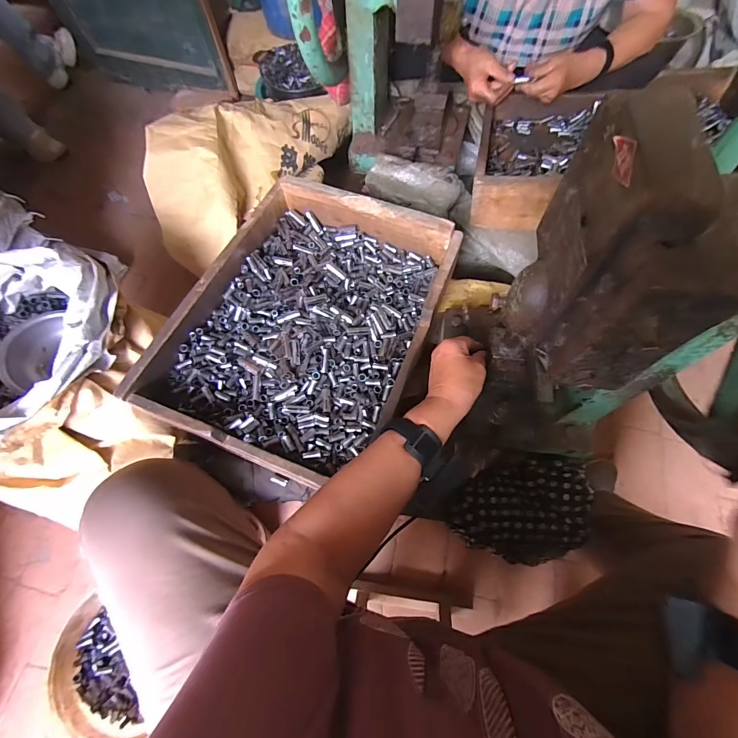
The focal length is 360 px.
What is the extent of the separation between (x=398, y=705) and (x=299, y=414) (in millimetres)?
363

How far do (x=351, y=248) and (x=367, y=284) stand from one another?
0.277 ft

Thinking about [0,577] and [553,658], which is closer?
[553,658]

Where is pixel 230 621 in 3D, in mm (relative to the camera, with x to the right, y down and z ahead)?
(-98, 178, 254)

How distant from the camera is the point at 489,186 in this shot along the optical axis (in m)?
0.613

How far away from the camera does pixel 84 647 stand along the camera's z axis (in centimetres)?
58.5

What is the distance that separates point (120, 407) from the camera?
1.816ft

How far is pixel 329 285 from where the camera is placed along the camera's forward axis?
2.028ft

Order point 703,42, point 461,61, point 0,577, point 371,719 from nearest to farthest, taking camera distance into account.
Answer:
point 371,719 < point 461,61 < point 0,577 < point 703,42

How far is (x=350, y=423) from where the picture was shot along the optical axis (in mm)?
527

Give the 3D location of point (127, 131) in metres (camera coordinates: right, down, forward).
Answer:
(-0.926, -0.911, 1.382)

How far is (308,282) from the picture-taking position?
2.014 feet

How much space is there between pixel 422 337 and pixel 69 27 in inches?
72.46

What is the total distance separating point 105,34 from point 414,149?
4.377 feet

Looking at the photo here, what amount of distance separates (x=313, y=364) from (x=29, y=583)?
81.2cm

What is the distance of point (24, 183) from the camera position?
1.231 meters

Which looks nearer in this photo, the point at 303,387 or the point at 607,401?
the point at 607,401

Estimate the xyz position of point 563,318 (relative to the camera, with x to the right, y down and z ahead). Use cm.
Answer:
(17.1, -4.4, 31.6)

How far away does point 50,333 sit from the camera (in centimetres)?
61.7

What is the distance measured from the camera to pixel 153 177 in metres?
0.758

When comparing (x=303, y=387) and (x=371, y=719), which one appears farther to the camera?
(x=303, y=387)

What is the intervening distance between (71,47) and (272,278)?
1630 mm

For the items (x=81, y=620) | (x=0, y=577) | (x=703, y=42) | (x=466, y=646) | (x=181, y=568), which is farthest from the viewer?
(x=703, y=42)
